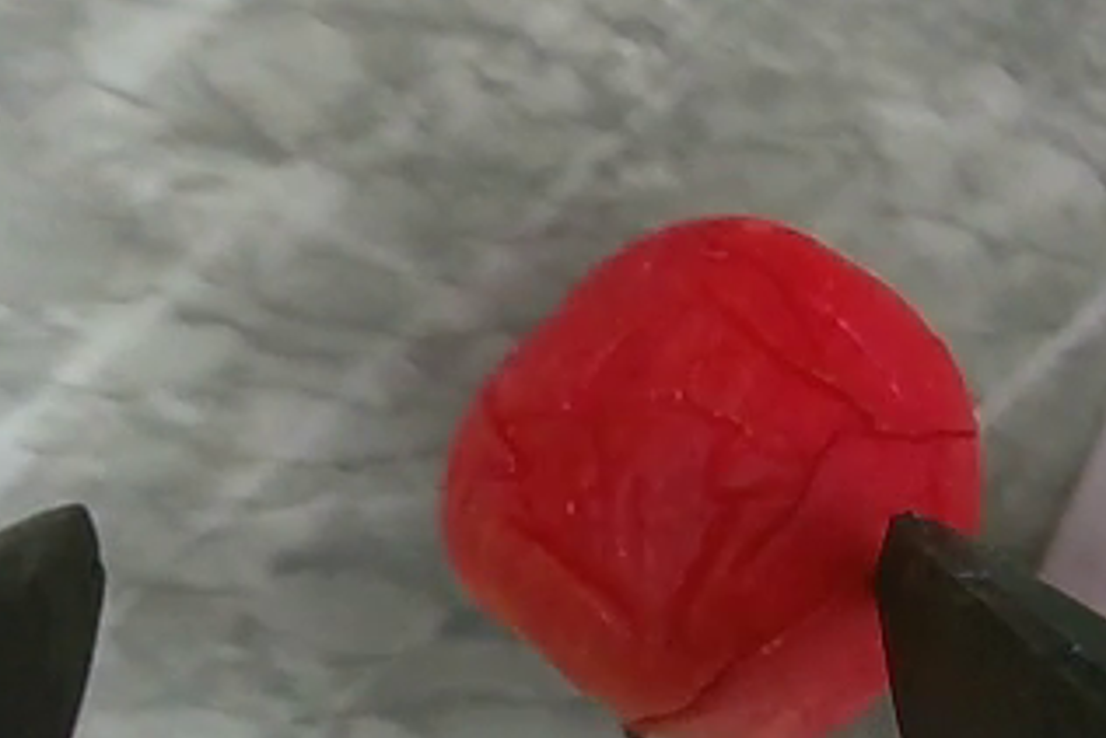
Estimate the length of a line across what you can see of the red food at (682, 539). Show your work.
Actual size ~ 5.8 cm
Edges: (568, 674), (892, 293)
Apparent size = sqrt((892 - 568)**2 + (674 - 293)**2) = 500 px
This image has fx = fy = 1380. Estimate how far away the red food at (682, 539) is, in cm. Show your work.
Depth = focal length * actual size / apparent size = 1380 * 5.8 / 500 = 16.0 cm
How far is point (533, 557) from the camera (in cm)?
15.2
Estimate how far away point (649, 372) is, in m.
0.151
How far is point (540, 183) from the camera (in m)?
0.200
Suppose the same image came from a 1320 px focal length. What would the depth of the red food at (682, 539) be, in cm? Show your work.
Depth = focal length * actual size / apparent size = 1320 * 5.8 / 500 = 15.3 cm
